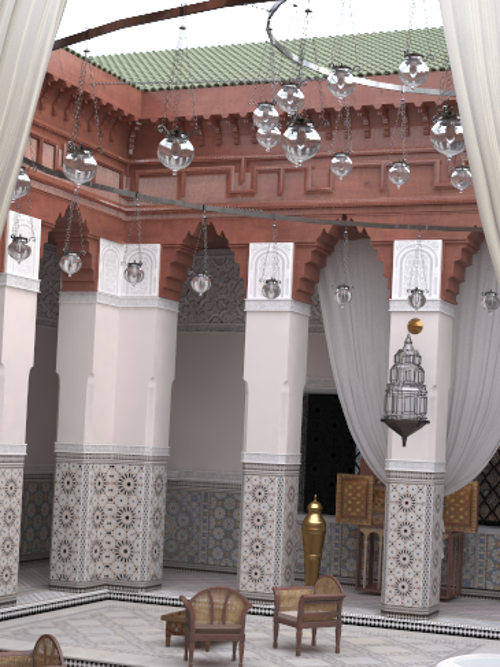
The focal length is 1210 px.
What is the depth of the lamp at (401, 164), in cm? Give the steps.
Opposite edges: (402, 85), (401, 186)
Actual span ~ 36.6 cm
Apparent span = sqrt((402 - 401)**2 + (186 - 85)**2) = 101 px
Depth = focal length * actual span / apparent span = 1210 * 36.6 / 101 = 438.5 cm
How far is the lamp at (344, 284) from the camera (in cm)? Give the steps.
Opposite edges: (343, 230), (343, 307)
Actual span ~ 32.7 cm
Apparent span = 307 - 230 = 77 px
Depth = focal length * actual span / apparent span = 1210 * 32.7 / 77 = 513.9 cm
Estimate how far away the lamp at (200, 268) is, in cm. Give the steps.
Opposite edges: (204, 208), (204, 295)
Actual span ~ 35.3 cm
Apparent span = 295 - 208 = 87 px
Depth = focal length * actual span / apparent span = 1210 * 35.3 / 87 = 491.0 cm
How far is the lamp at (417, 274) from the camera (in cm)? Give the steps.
Opposite edges: (418, 229), (425, 303)
Actual span ~ 31.5 cm
Apparent span = sqrt((425 - 418)**2 + (303 - 229)**2) = 74 px
Depth = focal length * actual span / apparent span = 1210 * 31.5 / 74 = 515.1 cm
